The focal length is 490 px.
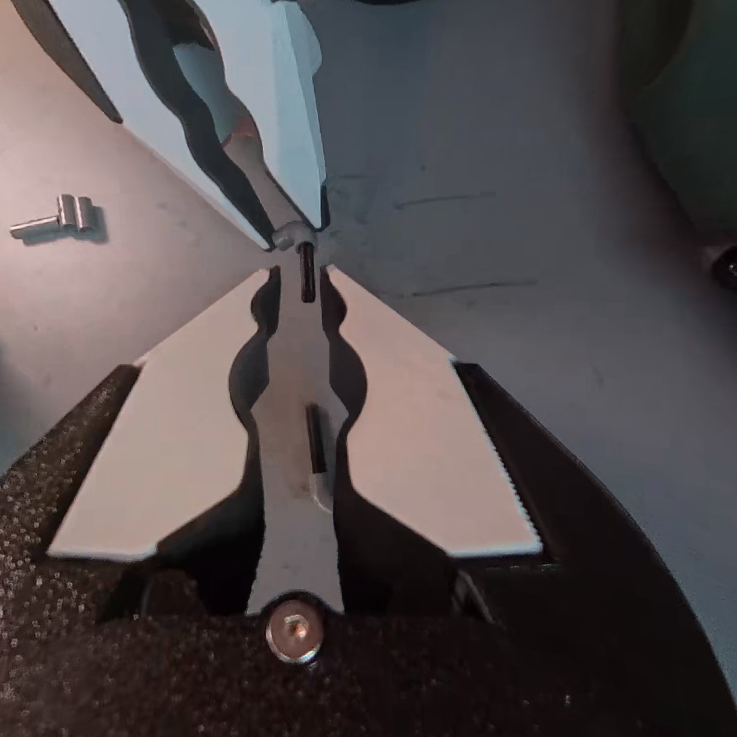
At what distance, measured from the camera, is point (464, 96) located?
196mm

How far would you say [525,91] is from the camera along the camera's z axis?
0.635 feet

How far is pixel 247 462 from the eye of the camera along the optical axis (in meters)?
0.076

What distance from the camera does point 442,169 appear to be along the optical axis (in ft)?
0.624

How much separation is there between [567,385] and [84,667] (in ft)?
0.507

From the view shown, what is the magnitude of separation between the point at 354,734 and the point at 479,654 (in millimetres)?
15

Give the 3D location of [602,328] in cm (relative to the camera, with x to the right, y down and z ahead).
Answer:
(7.6, -1.5, 17.3)

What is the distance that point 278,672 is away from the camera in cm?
5.1

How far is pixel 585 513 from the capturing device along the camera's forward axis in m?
0.076

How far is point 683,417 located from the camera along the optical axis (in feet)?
0.543

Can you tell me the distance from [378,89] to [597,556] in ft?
0.643

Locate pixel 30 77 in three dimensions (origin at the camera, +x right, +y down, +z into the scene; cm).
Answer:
(-17.8, -15.4, 22.1)

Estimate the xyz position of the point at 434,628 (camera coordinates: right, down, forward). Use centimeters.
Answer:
(0.6, 2.7, 5.6)

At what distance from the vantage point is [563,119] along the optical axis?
190 millimetres

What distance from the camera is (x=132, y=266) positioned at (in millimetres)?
193
